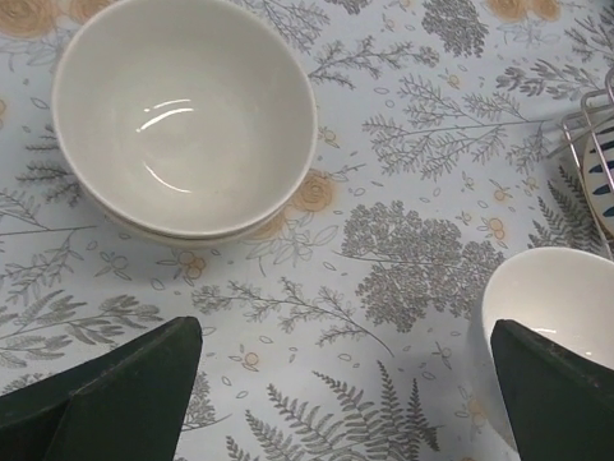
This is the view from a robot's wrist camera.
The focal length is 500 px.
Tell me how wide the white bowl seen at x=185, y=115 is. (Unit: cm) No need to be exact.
approximately 11 centimetres

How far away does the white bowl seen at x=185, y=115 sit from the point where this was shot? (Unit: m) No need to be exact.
approximately 0.27 metres

